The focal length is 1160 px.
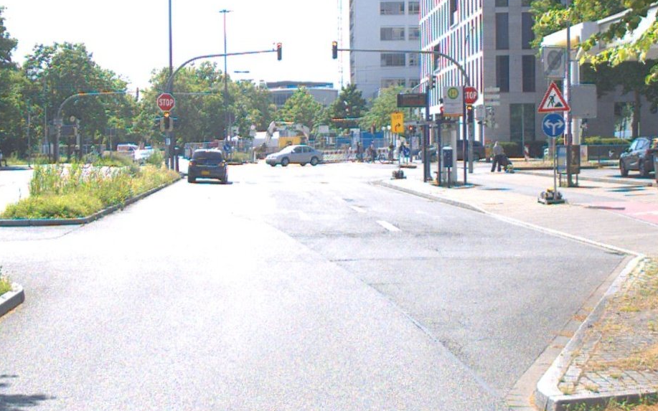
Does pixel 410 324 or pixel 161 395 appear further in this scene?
pixel 410 324

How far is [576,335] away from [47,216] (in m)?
15.2

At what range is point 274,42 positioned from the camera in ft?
194

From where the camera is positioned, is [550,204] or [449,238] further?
[550,204]

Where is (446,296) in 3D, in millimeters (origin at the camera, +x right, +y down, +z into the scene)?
(1244, 914, 12375)

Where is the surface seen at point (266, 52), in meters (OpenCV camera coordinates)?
(-3.22, -7.50, 59.36)

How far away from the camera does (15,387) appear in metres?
7.30

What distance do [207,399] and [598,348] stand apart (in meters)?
3.01

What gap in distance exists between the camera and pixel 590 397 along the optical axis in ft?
22.5

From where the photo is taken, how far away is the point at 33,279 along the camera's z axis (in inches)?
519

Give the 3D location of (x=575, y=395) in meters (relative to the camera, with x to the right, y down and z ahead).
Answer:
(1.42, 1.05, 6.84)

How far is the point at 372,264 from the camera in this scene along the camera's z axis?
15.8 m

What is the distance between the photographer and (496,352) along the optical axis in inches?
346

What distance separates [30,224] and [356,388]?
52.0ft

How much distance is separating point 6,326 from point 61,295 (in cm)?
219

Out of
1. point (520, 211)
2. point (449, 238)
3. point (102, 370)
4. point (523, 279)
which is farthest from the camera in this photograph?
point (520, 211)

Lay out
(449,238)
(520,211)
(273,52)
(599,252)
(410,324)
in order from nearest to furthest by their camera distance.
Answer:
(410,324), (599,252), (449,238), (520,211), (273,52)

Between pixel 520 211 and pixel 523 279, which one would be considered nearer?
pixel 523 279

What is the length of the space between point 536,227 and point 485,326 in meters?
13.9

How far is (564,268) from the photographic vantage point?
605 inches

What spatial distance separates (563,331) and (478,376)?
2.25 meters

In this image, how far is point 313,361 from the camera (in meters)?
8.34

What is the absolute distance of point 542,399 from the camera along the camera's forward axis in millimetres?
7201
